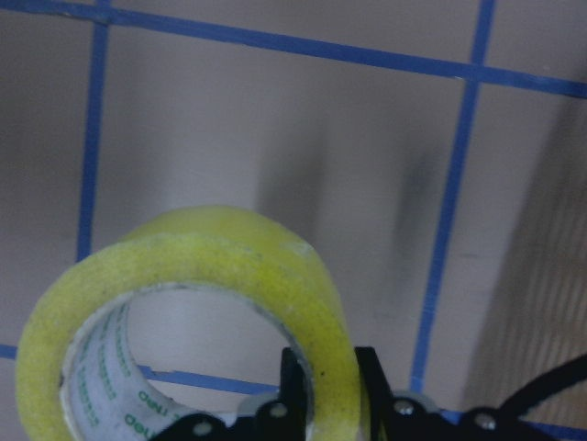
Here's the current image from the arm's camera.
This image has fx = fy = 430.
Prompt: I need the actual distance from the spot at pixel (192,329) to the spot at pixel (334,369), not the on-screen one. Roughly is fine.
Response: Somewhere around 8 in.

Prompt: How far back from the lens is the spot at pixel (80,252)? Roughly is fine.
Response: Depth: 12 in.

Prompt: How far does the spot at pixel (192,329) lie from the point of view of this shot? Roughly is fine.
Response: 12 in or so.

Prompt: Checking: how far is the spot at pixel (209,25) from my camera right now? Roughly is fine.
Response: The spot at pixel (209,25) sits about 11 in away.

